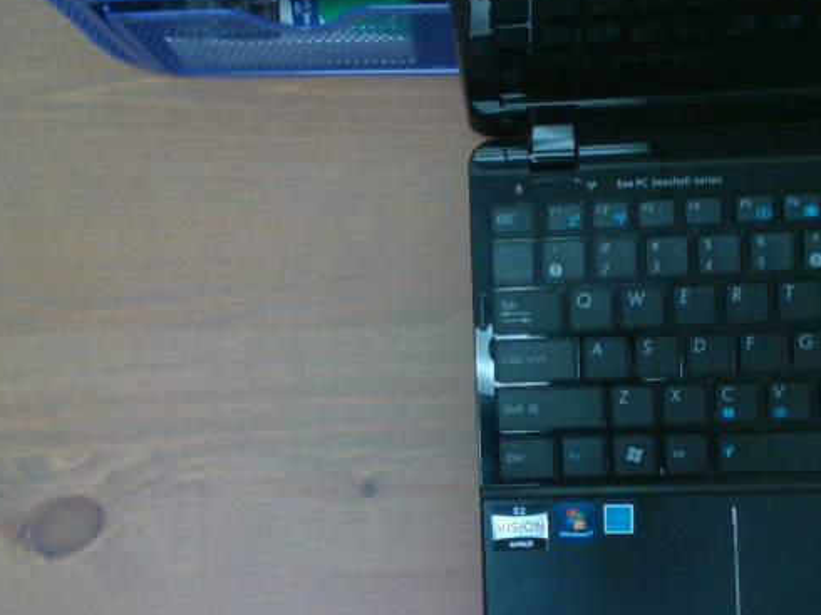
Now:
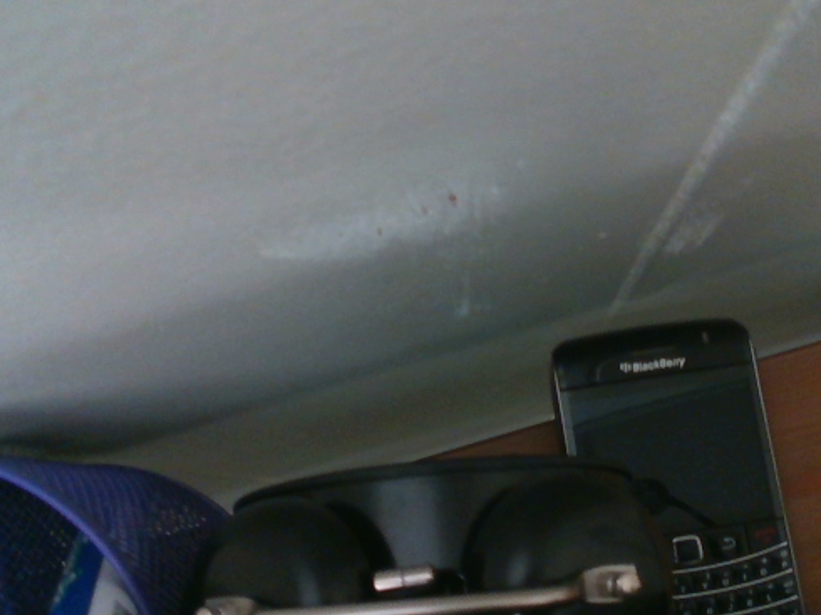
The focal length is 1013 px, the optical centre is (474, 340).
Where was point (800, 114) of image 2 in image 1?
out of view
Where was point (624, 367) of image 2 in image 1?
out of view
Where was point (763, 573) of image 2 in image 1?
out of view
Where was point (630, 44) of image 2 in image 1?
out of view
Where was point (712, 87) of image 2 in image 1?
out of view
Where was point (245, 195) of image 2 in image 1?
out of view
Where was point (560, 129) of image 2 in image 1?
out of view
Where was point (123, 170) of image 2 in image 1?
out of view
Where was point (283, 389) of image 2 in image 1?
out of view
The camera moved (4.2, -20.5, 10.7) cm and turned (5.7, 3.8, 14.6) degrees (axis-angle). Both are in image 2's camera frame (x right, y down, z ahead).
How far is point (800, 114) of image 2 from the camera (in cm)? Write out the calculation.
Same point in image 1: out of view, so can't triangulate
Estimated depth ≈ 18.3 cm
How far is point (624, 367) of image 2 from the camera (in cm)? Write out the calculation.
Same point in image 1: out of view, so can't triangulate
Estimated depth ≈ 28.7 cm
